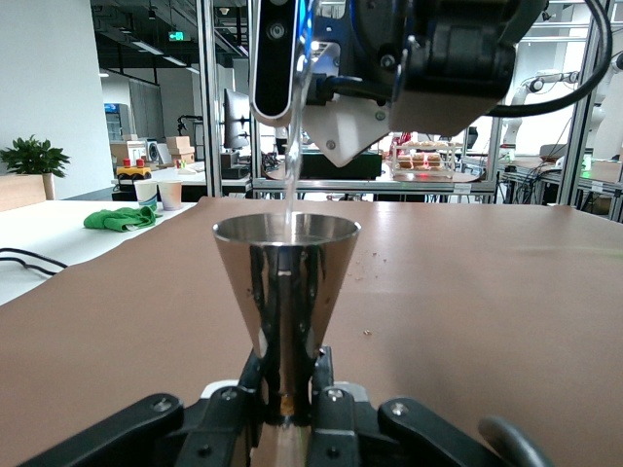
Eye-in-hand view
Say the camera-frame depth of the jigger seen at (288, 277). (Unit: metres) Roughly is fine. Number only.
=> 0.11
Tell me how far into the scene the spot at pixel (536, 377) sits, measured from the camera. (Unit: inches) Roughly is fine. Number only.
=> 14
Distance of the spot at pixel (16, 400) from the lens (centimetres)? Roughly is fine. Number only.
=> 32
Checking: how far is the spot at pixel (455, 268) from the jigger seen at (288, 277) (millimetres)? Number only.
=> 593
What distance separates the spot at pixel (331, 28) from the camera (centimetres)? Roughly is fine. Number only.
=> 21
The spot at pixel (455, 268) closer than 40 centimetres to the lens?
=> No.
